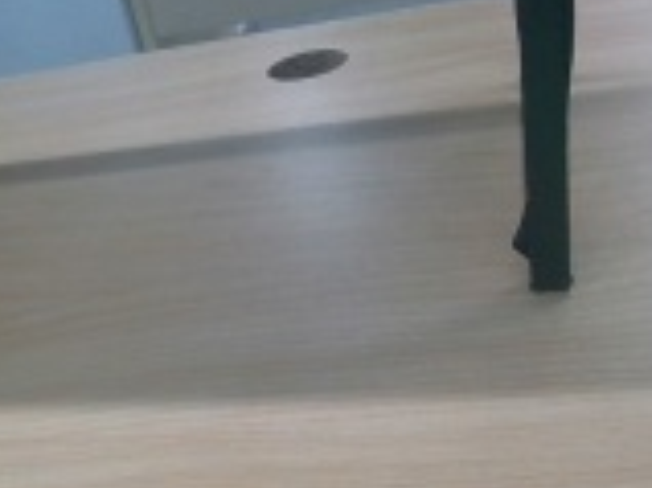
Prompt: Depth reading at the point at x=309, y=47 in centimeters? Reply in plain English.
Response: I'd say 62 centimetres.

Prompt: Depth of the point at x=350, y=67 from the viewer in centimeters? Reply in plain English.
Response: Estimated at 56 centimetres.

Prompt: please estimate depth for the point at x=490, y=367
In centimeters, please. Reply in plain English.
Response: 27 centimetres.

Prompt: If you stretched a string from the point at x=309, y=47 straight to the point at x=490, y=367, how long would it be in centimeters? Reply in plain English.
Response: Best guess: 39 centimetres.

